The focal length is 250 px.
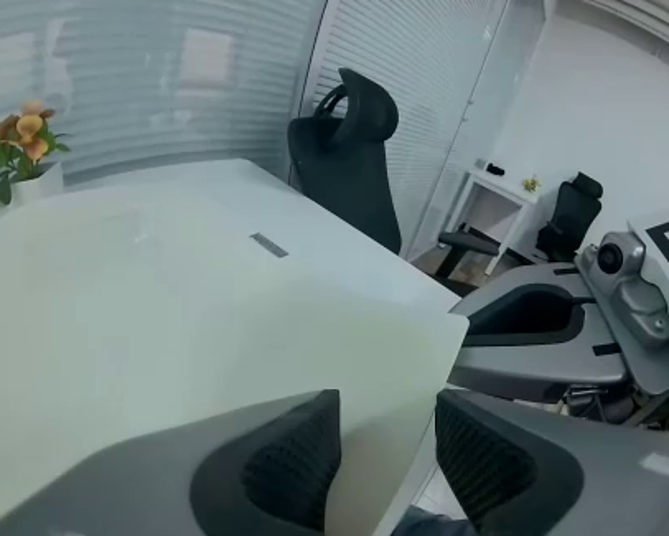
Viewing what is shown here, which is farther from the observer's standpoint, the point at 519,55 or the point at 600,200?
the point at 600,200

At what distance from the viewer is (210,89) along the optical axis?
1.406 feet

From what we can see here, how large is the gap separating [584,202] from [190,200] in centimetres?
246.3

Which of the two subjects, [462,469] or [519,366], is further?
[519,366]

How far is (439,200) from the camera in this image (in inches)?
59.03

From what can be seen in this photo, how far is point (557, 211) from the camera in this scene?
152.4cm

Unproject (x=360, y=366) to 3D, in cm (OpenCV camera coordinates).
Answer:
(1.0, 4.5, 10.7)

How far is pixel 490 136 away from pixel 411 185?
104.6 cm

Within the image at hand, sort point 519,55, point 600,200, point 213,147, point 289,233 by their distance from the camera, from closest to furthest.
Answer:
1. point 289,233
2. point 213,147
3. point 519,55
4. point 600,200

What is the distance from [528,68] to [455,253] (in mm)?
2001

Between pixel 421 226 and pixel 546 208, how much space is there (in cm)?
126.8

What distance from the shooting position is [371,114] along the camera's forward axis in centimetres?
52.9

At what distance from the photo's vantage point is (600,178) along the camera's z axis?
1.236m

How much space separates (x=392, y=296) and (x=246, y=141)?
1.688 feet

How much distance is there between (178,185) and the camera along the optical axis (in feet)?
1.246

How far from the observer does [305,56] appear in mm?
498

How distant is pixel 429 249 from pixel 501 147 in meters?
1.126

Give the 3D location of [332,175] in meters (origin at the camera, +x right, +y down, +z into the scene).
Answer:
(-0.009, -0.194, 0.511)

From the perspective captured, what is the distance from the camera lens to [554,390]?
0.258ft

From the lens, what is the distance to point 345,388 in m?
0.105

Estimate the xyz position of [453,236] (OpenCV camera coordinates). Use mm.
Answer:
(425, -116, 816)

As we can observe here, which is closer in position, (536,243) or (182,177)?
(182,177)

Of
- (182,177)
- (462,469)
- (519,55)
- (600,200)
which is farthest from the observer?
(600,200)
